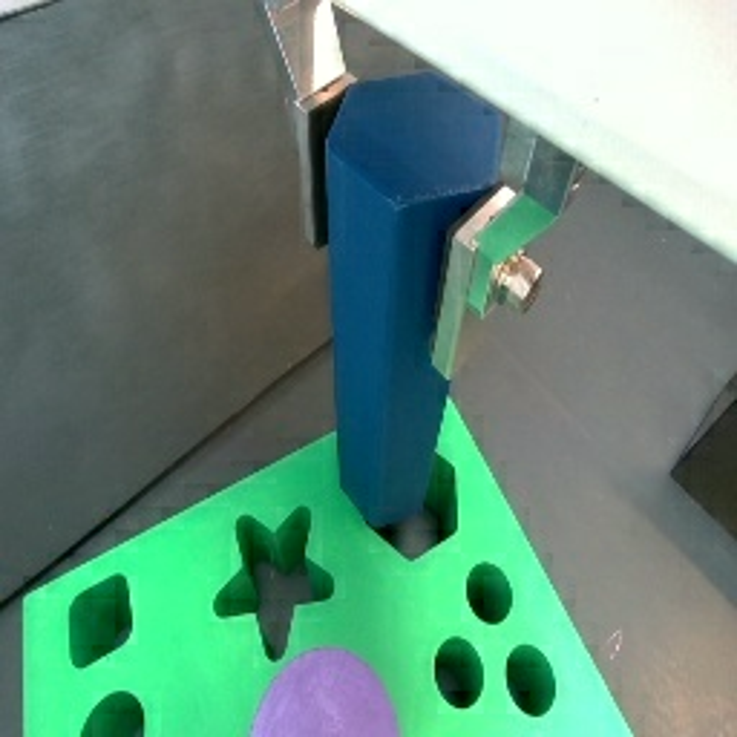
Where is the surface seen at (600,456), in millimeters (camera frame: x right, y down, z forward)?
(165, 44, 307)

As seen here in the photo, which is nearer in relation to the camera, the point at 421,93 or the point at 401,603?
the point at 421,93

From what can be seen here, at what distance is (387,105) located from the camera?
0.136m

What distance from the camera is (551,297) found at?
0.375 meters

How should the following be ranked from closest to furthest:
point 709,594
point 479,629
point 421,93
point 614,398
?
1. point 421,93
2. point 479,629
3. point 709,594
4. point 614,398

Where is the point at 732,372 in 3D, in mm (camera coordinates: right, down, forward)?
(286, 1, 342)

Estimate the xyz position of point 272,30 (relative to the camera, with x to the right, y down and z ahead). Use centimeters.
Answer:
(-2.3, -6.9, 12.0)

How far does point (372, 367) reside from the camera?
159mm

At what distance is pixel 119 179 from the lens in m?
0.267

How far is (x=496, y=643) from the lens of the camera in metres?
0.205

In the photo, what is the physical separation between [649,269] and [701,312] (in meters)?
0.048

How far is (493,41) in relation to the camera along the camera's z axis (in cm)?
7.8

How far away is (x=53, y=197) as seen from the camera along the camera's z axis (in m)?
0.252

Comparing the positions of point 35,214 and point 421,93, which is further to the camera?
point 35,214

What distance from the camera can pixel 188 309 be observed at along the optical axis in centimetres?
29.1

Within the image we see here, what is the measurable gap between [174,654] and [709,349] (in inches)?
15.95

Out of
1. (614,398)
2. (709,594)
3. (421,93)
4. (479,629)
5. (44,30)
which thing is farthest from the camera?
(614,398)

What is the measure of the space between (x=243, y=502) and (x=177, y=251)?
132 millimetres

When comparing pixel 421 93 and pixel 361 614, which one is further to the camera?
pixel 361 614

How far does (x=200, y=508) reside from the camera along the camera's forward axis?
0.233 metres

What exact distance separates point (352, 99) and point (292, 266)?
195 mm

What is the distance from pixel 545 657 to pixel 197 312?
9.69 inches

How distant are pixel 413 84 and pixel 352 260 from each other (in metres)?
0.048
